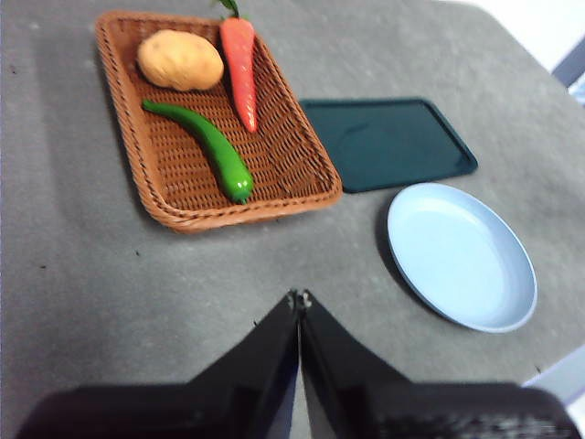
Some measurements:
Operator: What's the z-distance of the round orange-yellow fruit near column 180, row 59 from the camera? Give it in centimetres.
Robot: 45.0 centimetres
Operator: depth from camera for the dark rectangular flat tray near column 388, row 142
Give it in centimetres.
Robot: 59.7 centimetres
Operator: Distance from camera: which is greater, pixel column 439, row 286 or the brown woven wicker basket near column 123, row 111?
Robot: pixel column 439, row 286
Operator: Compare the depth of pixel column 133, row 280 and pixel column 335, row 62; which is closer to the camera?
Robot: pixel column 133, row 280
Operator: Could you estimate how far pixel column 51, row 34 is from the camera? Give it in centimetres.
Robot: 49.0 centimetres
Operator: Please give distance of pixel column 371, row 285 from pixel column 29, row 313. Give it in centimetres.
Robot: 31.0 centimetres
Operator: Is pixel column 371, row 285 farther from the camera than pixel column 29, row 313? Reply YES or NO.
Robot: YES
